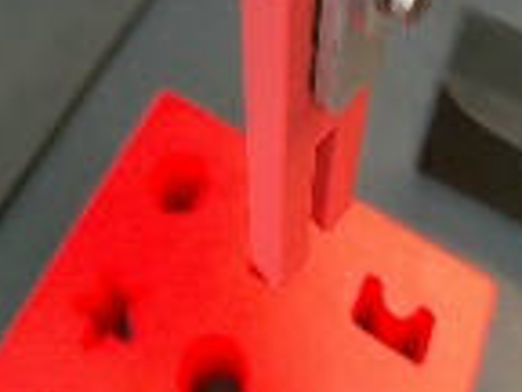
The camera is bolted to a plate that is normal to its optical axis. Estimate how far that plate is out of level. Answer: 31°
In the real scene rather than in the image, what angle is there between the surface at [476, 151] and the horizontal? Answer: 90°
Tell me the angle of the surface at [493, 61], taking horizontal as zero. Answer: 56°
